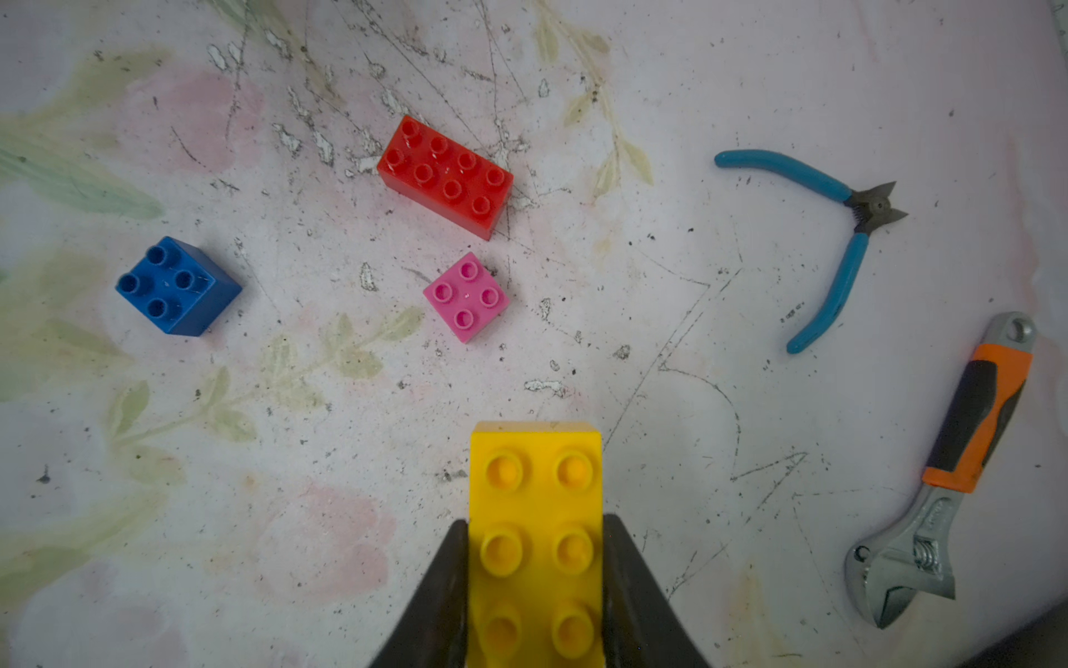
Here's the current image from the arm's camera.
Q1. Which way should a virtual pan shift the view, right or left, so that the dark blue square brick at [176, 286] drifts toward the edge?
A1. right

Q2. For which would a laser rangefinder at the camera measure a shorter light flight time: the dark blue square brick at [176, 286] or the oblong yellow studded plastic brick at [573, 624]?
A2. the oblong yellow studded plastic brick

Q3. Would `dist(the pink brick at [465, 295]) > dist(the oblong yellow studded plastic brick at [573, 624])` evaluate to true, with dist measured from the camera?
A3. yes

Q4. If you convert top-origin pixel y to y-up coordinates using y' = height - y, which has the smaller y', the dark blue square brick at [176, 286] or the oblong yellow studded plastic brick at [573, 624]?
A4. the oblong yellow studded plastic brick

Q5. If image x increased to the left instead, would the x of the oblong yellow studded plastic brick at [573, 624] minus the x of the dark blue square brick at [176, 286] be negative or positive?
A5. negative

